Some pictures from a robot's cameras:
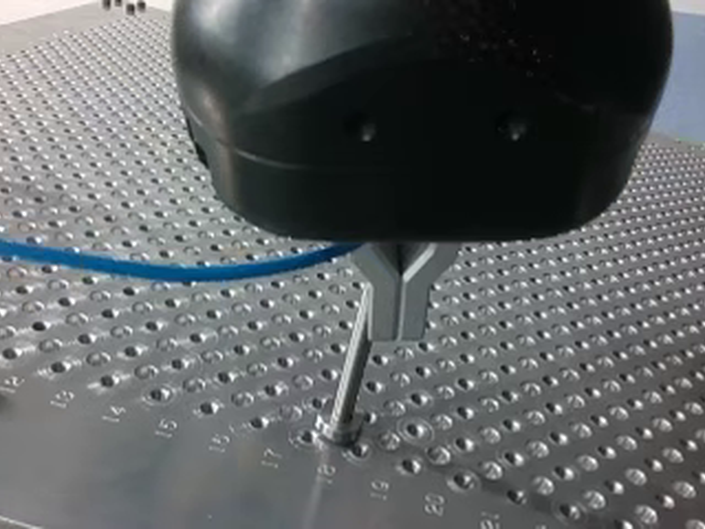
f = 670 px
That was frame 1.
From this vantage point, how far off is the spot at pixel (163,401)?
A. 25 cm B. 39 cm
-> A
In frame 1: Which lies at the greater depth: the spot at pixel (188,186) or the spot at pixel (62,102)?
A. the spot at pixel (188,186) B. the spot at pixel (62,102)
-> B
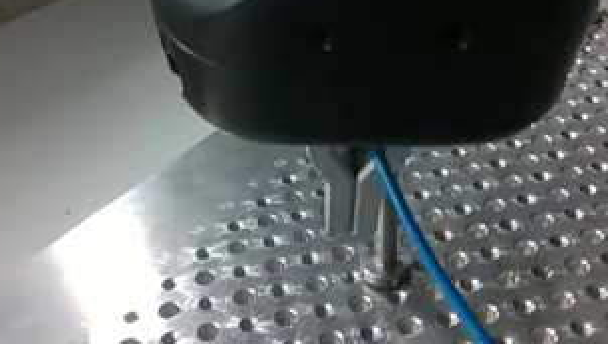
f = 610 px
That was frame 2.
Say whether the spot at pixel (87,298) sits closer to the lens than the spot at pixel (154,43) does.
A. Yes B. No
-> A
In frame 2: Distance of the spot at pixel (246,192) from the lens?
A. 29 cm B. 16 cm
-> A
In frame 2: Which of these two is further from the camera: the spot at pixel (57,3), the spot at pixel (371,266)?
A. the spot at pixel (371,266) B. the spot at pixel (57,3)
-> B
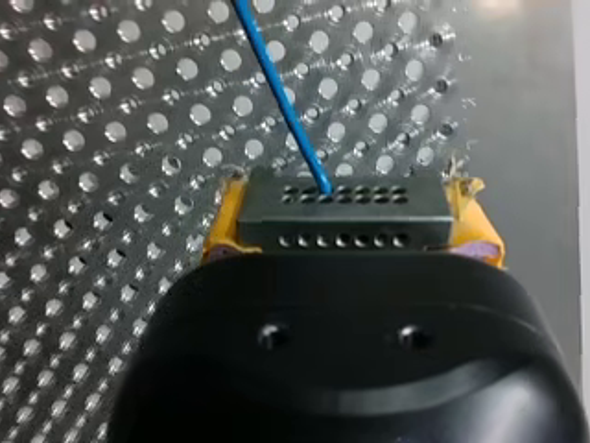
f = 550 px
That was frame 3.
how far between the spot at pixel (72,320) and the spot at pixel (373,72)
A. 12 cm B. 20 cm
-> B
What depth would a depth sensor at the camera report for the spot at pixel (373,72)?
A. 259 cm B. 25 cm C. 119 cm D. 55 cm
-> B
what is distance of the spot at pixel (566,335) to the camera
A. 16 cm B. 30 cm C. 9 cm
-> B
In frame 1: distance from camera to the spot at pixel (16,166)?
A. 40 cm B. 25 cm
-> A
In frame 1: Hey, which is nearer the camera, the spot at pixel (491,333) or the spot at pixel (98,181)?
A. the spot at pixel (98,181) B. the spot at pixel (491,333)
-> B
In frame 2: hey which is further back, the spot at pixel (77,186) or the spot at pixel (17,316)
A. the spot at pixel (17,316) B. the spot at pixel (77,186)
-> B
